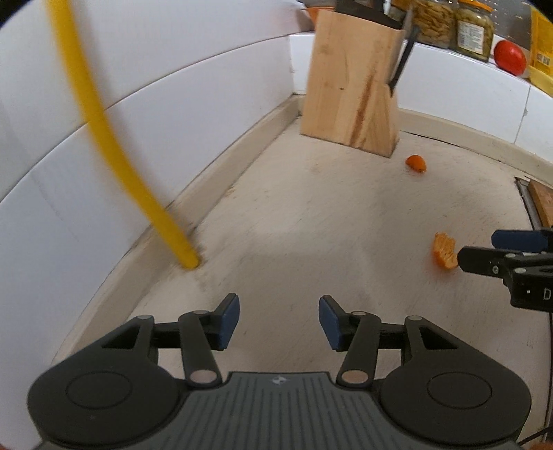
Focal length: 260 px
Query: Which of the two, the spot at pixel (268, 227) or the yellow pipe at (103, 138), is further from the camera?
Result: the spot at pixel (268, 227)
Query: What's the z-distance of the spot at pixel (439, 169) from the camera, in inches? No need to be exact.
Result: Depth: 13 in.
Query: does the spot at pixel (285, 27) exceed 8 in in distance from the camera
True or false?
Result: True
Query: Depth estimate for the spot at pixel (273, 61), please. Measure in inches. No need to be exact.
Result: It's about 14 in away.
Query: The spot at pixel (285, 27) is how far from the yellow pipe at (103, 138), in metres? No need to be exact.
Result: 0.39 m
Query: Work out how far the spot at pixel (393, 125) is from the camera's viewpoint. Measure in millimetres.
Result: Around 330 mm.
